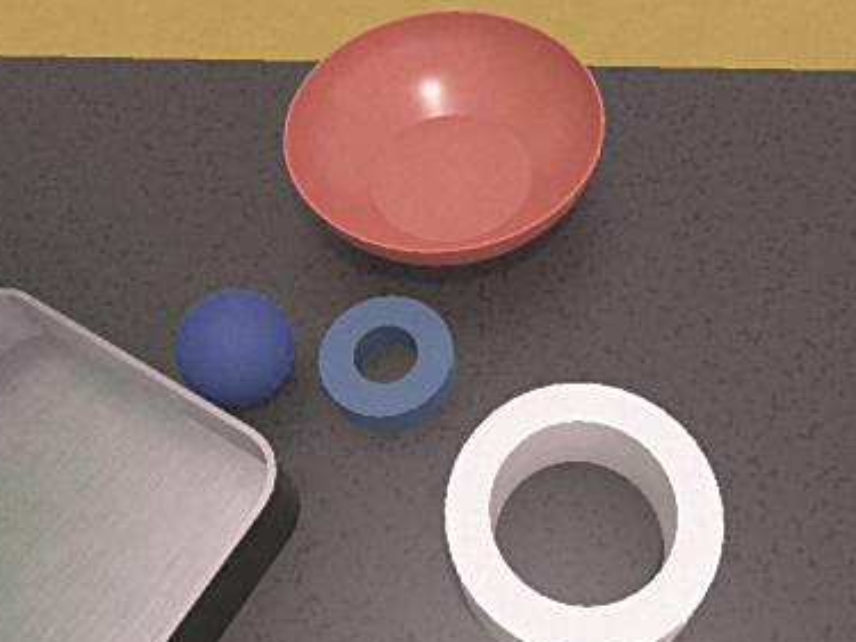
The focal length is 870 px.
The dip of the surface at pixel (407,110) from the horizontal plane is 32°.
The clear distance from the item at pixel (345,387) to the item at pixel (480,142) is 0.02 m.
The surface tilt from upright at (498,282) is 90°.
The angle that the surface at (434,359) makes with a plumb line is 90°.
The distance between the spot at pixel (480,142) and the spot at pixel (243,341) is 0.19 m.
